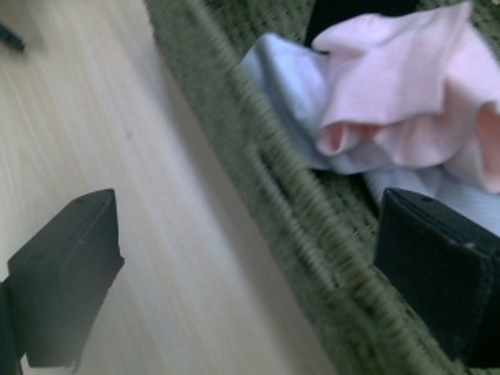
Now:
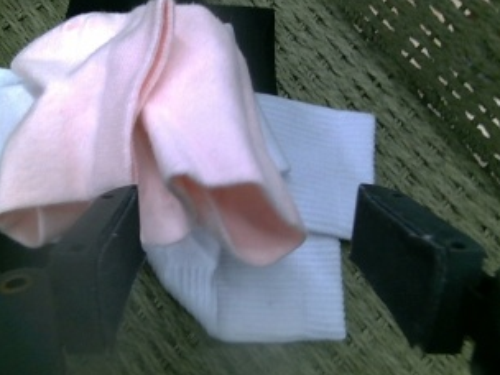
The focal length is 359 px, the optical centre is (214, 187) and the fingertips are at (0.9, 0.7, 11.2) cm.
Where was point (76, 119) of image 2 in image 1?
[386, 72]
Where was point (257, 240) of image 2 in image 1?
out of view
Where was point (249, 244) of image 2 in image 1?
[498, 169]
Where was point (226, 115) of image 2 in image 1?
out of view
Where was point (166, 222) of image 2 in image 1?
[428, 151]
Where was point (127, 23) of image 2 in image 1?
[407, 22]
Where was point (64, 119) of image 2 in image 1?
[379, 71]
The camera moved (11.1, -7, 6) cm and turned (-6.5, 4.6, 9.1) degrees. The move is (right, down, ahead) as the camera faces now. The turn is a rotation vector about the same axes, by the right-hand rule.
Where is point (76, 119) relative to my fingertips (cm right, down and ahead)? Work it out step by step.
In image 1: (386, 72)
Lens distortion: small
With the camera's turn undone = (386, 72) rotated by (6.5, -4.6, -9.1) degrees = (336, 6)
Shift in x = 336 − 76 = 260 px
Pixels from centre = 336 − 214 = 122 px
Depth = (focal length × move right − pixels from centre × move ahead) / shift = (359 × 11.1 − 122 × 6) / 260 = (3984.9 − 732) / 260 = 3252.9 / 260 = 12.5 cm
Right of the camera = (x − centre x) × depth / focal length = (76 − 214) × 12.5 / 359 = -4.8 cm
Down from the camera = (y − centre y) × depth / focal length = (119 − 187) × 12.5 / 359 = -2.4 cm
Offset = (right, down, depth) − fingertips = (-4.8, -2.4, 12.5) − (0.9, 0.7, 11.2) = (-5.7, -3.1, 1.3) cm
Between the fingers? no
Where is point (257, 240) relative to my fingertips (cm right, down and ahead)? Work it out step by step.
In image 1: out of view, so can't triangulate
Depth by eye ≈ 12.1 cm
Right of the camera = (x − centre x) × depth / focal length = (257 − 214) × 12.1 / 359 = 1.4 cm
Down from the camera = (y − centre y) × depth / focal length = (240 − 187) × 12.1 / 359 = 1.8 cm
Offset = (right, down, depth) − fingertips = (1.4, 1.8, 12.1) − (0.9, 0.7, 11.2) = (0.5, 1.1, 0.9) cm
Between the fingers? maybe
